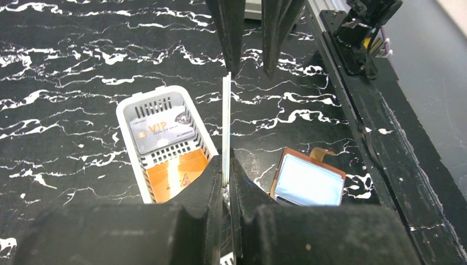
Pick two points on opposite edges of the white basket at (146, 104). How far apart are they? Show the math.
Real size: about 10.8 cm
Edge pixels: (129, 155), (202, 121)
Apparent size = sqrt((202 - 129)^2 + (155 - 121)^2) = 81 px
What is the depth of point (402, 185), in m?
0.390
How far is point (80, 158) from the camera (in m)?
0.339
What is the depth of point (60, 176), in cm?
32.4
